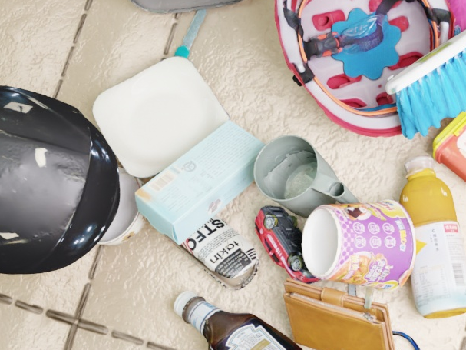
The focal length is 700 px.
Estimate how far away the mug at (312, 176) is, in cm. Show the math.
Opposite edges: (283, 135), (343, 203)
Actual size ~ 11.3 cm
Size in the image = sqrt((343 - 283)**2 + (203 - 135)**2) = 91 px
Depth = focal length * actual size / size in the image = 700 * 11.3 / 91 = 86.9 cm
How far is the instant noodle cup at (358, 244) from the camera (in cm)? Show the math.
Opposite edges: (301, 244), (416, 244)
Actual size ~ 13.4 cm
Size in the image = 416 - 301 = 115 px
Depth = focal length * actual size / size in the image = 700 * 13.4 / 115 = 81.6 cm
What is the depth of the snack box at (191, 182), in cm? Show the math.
Opposite edges: (150, 224), (256, 137)
Actual size ~ 17.9 cm
Size in the image = sqrt((256 - 150)**2 + (224 - 137)**2) = 137 px
Depth = focal length * actual size / size in the image = 700 * 17.9 / 137 = 91.5 cm
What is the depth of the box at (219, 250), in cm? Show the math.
Opposite edges: (197, 229), (252, 279)
Actual size ~ 9.9 cm
Size in the image = sqrt((252 - 197)**2 + (279 - 229)**2) = 74 px
Depth = focal length * actual size / size in the image = 700 * 9.9 / 74 = 93.6 cm
